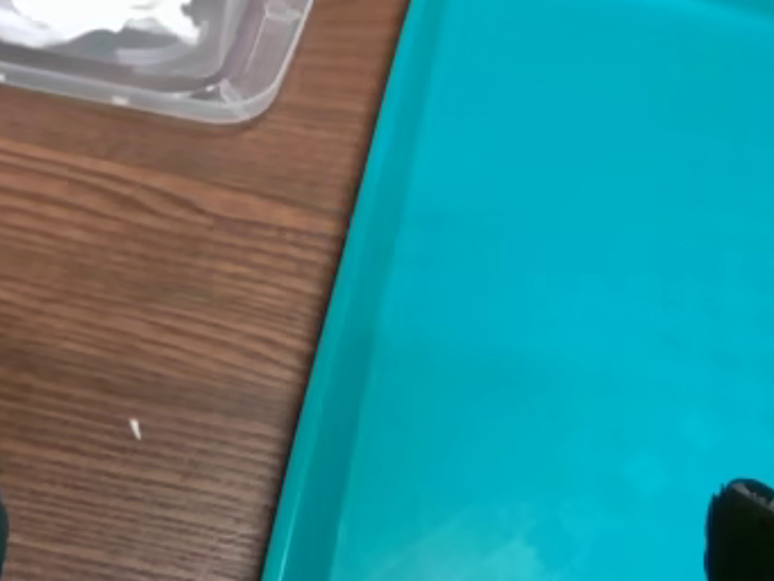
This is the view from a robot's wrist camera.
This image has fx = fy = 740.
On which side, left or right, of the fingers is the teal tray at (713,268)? right
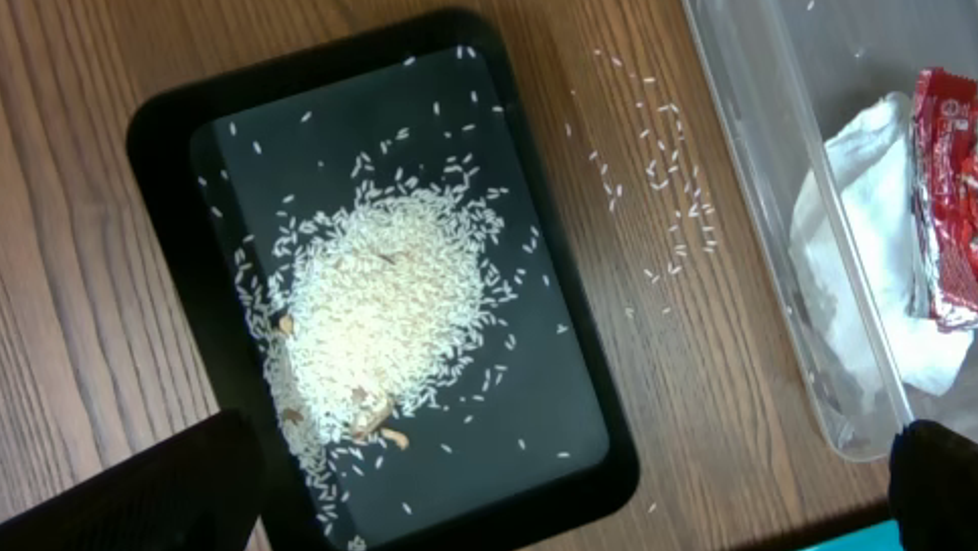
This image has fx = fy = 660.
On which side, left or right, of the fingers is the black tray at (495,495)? left
